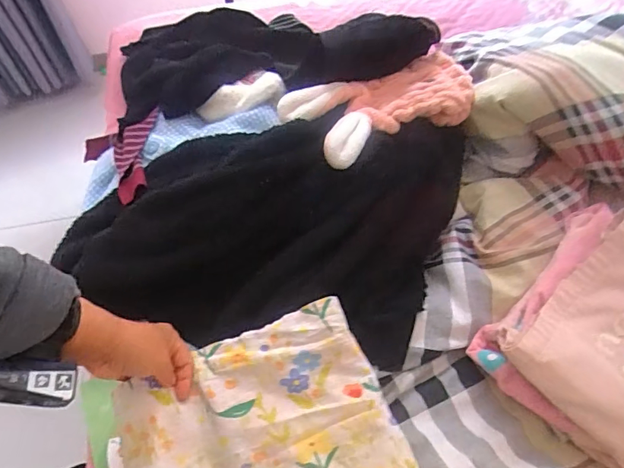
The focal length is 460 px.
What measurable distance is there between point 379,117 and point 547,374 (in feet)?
1.152

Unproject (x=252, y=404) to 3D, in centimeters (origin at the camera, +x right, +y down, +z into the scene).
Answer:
(-6.0, 16.9, 46.1)

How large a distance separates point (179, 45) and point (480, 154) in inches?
21.23

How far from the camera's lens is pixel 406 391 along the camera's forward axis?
0.514 metres

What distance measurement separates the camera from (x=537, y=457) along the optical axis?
45.9 cm

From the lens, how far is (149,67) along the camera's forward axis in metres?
0.747

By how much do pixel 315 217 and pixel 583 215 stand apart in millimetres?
333

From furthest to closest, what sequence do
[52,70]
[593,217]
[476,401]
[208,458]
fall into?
[52,70] → [593,217] → [476,401] → [208,458]

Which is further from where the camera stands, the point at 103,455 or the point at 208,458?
the point at 103,455

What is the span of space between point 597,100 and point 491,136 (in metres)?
0.122

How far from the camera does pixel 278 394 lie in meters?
0.465

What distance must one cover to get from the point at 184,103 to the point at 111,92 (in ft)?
1.105

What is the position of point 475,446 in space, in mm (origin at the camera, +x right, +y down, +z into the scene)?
(164, 213, 465)

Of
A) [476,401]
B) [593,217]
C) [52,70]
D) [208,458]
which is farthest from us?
[52,70]

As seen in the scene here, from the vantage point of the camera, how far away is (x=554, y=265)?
1.754 ft

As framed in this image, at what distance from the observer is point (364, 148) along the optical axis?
0.572 meters

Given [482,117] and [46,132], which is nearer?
[482,117]

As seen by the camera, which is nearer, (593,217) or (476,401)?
(476,401)

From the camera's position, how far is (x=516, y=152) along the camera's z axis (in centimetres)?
61.5

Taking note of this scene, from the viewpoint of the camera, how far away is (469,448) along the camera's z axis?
0.462 metres

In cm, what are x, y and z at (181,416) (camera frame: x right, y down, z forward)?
(-13.0, 18.3, 46.6)

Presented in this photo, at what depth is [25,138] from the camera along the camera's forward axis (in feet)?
4.775

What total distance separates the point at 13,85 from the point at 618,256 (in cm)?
160.5
